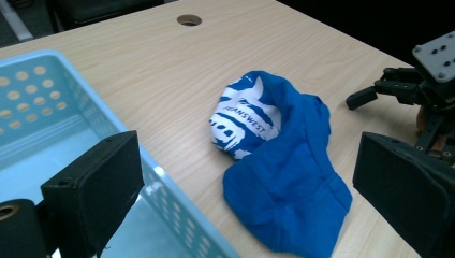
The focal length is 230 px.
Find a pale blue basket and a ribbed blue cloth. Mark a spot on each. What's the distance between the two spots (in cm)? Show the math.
Pale blue basket: at (57, 118), depth ≈ 26.7 cm
Ribbed blue cloth: at (288, 197), depth ≈ 20.9 cm
Offset across the image ≈ 26.1 cm
Depth offset = 26.7 − 20.9 = 5.8 cm
Distance = √(offset across the image² + depth offset²) = √(26.1² + 5.8²) = 26.7 cm
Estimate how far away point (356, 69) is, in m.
0.426
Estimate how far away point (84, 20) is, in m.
0.856
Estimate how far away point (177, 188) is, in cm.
15.2
